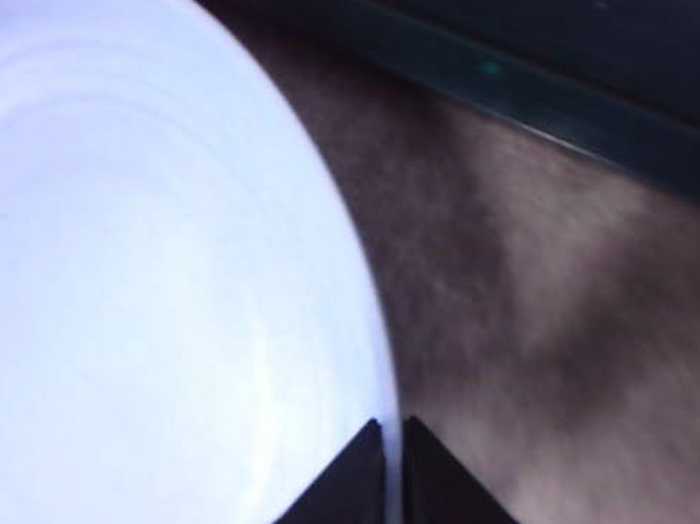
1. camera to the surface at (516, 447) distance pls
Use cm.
12.8 cm
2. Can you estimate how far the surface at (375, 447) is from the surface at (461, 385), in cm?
3.3 cm
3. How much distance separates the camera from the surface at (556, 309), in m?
0.123 m
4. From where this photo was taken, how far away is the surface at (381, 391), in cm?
10.9 cm
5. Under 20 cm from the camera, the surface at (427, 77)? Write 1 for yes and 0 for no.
1
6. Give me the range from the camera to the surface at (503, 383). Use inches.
5.1 in
